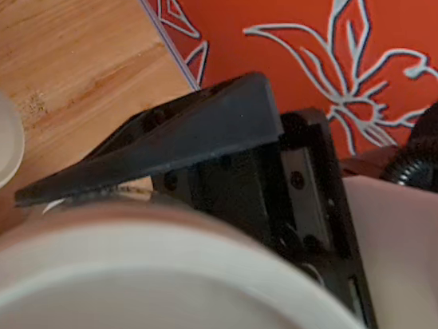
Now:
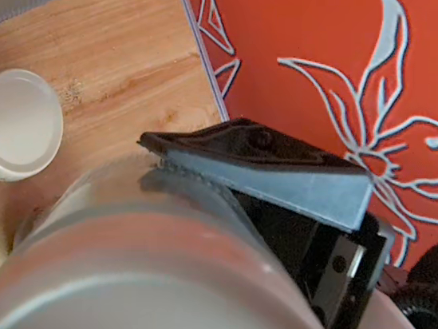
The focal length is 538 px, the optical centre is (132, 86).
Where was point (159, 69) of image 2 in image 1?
[124, 65]
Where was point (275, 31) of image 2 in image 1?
[234, 4]
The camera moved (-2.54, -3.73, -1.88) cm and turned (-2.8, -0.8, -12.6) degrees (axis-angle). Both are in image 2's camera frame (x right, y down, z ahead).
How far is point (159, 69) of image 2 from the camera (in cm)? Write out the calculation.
Same point in image 1: (124, 65)
Lens distortion: small
Without the rotation = (124, 65) rotated by (2.8, 0.8, 12.6) degrees = (139, 38)
Shift in y = 38 − 69 = -31 px
Pixels from centre = 38 − 86 = -48 px
Depth = (focal length × move down − pixels from centre × move ahead) ÷ shift = (538 × (-3.73) − (-48) × (-1.88)) ÷ (-31) = (-2006.74 − 90.24) ÷ (-31) = -2096.98 ÷ (-31) = 67.6 cm
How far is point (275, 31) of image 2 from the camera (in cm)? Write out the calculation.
Same point in image 1: (234, 4)
Lens distortion: small, but non-square pixels can throw off triangulation
Estimated depth ≈ 76.7 cm
